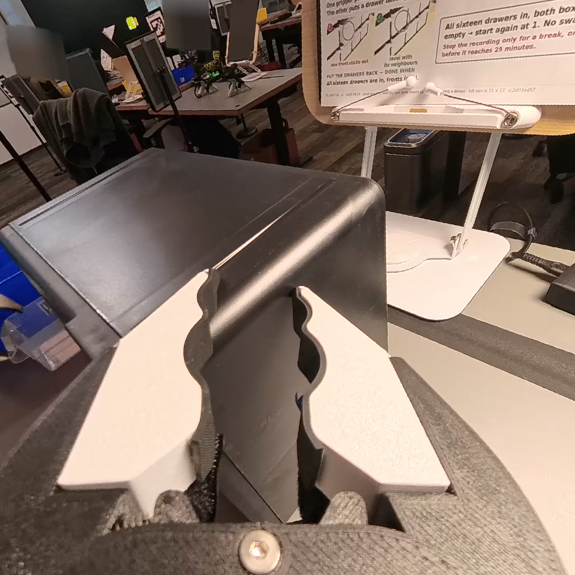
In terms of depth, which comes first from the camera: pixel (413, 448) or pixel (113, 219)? pixel (413, 448)
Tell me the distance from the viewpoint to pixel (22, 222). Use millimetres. about 258 mm
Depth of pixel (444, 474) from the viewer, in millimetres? about 66 mm
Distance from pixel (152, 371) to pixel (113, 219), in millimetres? about 180 mm
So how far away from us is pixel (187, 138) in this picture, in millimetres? about 2496 mm
